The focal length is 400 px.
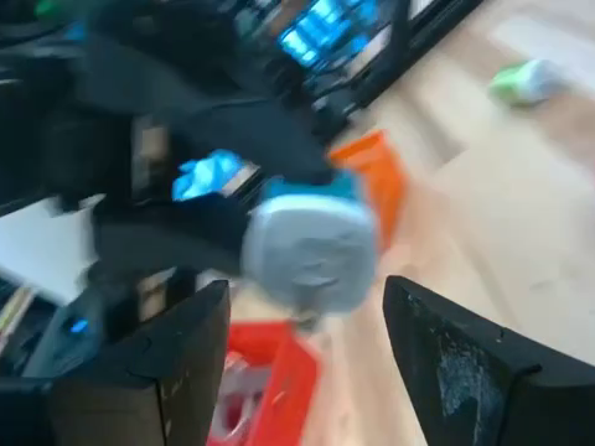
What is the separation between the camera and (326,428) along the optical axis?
0.31 metres

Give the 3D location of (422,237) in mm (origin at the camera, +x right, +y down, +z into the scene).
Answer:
(108, 13, 357)

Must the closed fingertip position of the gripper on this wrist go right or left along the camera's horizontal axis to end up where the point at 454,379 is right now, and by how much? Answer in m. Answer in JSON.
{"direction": "right", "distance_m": 0.025}

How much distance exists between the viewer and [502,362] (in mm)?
63

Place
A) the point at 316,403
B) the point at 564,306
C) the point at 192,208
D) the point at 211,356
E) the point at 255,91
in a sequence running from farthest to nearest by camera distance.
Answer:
the point at 316,403 → the point at 564,306 → the point at 192,208 → the point at 255,91 → the point at 211,356

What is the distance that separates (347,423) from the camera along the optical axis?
30.2cm

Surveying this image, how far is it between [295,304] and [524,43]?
42.2 cm

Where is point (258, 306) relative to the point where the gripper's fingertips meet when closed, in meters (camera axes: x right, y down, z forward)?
(-0.052, 0.082, 0.380)

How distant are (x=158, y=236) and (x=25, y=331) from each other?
129.79 inches

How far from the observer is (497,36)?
44.4cm

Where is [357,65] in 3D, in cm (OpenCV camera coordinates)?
(9.8, -26.1, 66.9)

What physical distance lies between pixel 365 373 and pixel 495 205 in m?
0.17

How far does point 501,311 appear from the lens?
26.7cm

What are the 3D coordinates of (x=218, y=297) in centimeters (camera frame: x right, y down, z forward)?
(-1.8, 1.7, 9.0)

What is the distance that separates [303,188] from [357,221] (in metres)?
0.01

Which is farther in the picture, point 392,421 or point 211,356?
point 392,421

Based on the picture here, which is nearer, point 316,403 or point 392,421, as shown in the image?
point 392,421

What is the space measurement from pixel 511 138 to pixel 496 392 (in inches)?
13.19

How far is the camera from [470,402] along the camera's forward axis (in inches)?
2.75

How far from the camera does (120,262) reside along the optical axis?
0.461 ft

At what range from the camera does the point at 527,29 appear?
413mm

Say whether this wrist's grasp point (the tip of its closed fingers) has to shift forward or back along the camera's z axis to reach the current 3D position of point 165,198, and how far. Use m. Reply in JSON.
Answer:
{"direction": "forward", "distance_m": 0.051}

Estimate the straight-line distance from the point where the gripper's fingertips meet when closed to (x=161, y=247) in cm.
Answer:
5.7

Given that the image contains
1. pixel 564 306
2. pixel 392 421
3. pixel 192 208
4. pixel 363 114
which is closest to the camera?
pixel 192 208

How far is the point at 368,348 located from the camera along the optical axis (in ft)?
1.08

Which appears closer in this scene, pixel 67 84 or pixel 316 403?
pixel 67 84

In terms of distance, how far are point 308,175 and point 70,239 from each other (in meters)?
0.47
